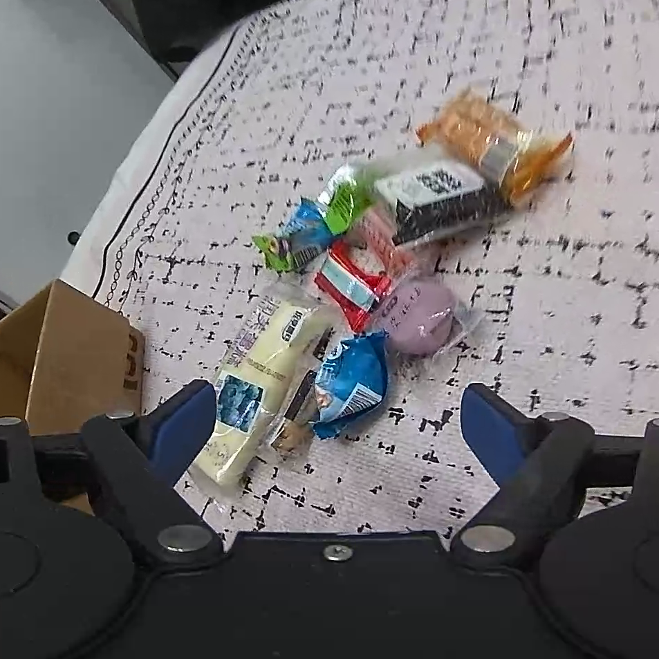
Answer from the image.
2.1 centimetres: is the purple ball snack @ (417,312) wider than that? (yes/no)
Yes.
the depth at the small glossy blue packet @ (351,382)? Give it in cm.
About 23.6 centimetres.
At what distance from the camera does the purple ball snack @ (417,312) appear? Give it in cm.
24.1 centimetres or so.
